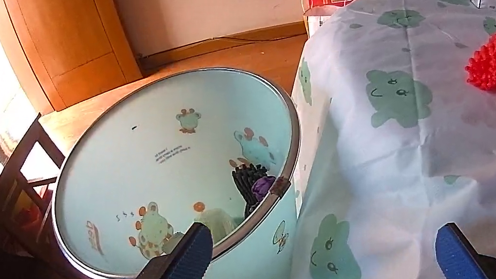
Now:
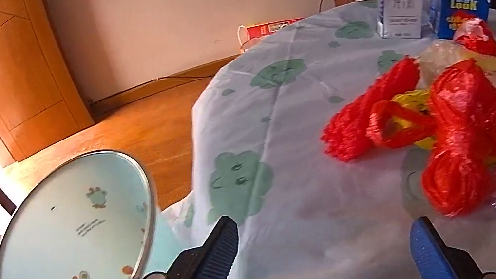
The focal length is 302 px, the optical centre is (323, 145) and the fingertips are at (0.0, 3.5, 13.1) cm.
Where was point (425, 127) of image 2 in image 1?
out of view
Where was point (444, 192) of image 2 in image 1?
out of view
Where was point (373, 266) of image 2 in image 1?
out of view
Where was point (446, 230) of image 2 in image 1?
out of view
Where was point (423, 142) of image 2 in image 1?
out of view
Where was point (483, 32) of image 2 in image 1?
out of view
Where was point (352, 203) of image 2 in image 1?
out of view
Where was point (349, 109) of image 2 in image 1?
[495, 44]
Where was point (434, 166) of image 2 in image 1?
out of view
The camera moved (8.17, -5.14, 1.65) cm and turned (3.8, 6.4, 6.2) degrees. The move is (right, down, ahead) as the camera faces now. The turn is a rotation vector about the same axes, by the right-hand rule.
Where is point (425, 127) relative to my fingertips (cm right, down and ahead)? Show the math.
Match in image 1: out of view, so can't triangulate
Estimated depth ≈ 17.7 cm
Right of the camera ≈ 6.3 cm
Down from the camera ≈ -1.1 cm
From the fingertips = (right, down, depth) - fingertips = (6.3, -1.1, 17.7) - (0.0, 3.5, 13.1) = (6.3, -4.6, 4.6) cm
Is that point where the fingertips would close? no
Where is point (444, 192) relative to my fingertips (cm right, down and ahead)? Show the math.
Match in image 1: out of view, so can't triangulate
Estimated depth ≈ 15.7 cm
Right of the camera ≈ 6.8 cm
Down from the camera ≈ 2.7 cm
From the fingertips = (right, down, depth) - fingertips = (6.8, 2.7, 15.7) - (0.0, 3.5, 13.1) = (6.8, -0.8, 2.6) cm
Is that point where the fingertips would close? no
